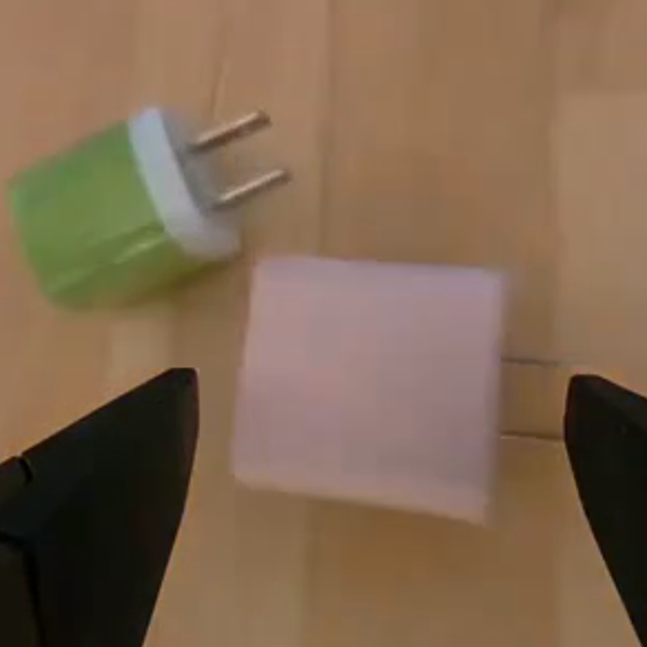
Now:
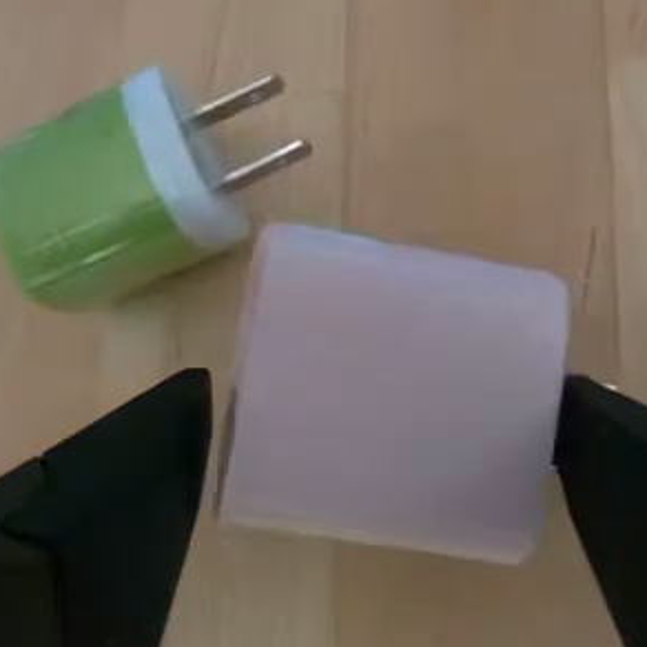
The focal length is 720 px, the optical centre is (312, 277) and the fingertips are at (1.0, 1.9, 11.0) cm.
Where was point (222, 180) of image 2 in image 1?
[215, 201]
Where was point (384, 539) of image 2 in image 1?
[359, 494]
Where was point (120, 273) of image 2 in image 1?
[128, 281]
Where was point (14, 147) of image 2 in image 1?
[37, 173]
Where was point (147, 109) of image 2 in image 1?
[149, 143]
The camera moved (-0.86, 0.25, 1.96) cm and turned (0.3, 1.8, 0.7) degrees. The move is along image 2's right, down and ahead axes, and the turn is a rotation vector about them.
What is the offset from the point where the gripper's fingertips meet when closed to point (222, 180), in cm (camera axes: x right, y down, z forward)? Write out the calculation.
Same point in image 1: (215, 201)
Lens distortion: small
With the camera's turn undone = (215, 201) rotated by (-0.3, -1.8, -0.7) degrees = (191, 206)
Parallax in x = 191 - 222 = -31 px
Pixels from centre = 191 - 312 = -121 px
Depth = (focal length * move right - pixels from centre * move ahead) / parallax = (720 * (-0.86) - (-121) * 1.96) / (-31) = (-619.2 - (-237.16)) / (-31) = -382.04 / (-31) = 12.3 cm
Right of the camera = (x - centre x) * depth / focal length = (222 - 312) * 12.3 / 720 = -1.5 cm
Down from the camera = (y - centre y) * depth / focal length = (180 - 277) * 12.3 / 720 = -1.7 cm
From the fingertips = (right, down, depth) - fingertips = (-1.5, -1.7, 12.3) - (1.0, 1.9, 11.0) = (-2.5, -3.6, 1.3) cm
Would the fingertips close on that exact spot? no
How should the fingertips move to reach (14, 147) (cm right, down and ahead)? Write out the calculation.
Same point in image 1: (37, 173)
Lens distortion: small
With the camera's turn undone = (37, 173) rotated by (-0.3, -1.8, -0.7) degrees = (10, 179)
Parallax in y = 179 - 147 = 32 px
Pixels from centre = 179 - 277 = -98 px
Depth = (focal length * move down - pixels from centre * move ahead) / parallax = (720 * 0.25 - (-98) * 1.96) / 32 = (180 - (-192.08)) / 32 = 372.08 / 32 = 11.6 cm
Right of the camera = (x - centre x) * depth / focal length = (14 - 312) * 11.6 / 720 = -4.8 cm
Down from the camera = (y - centre y) * depth / focal length = (147 - 277) * 11.6 / 720 = -2.1 cm
From the fingertips = (right, down, depth) - fingertips = (-4.8, -2.1, 11.6) - (1.0, 1.9, 11.0) = (-5.8, -4.0, 0.6) cm
Would the fingertips close on that exact spot? no
